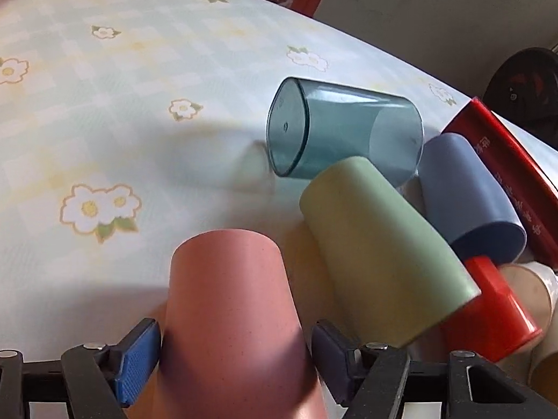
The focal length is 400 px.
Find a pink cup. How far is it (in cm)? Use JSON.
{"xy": [237, 375], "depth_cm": 11.2}
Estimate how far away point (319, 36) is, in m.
0.385
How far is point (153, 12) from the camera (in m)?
0.317
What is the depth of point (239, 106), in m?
0.280
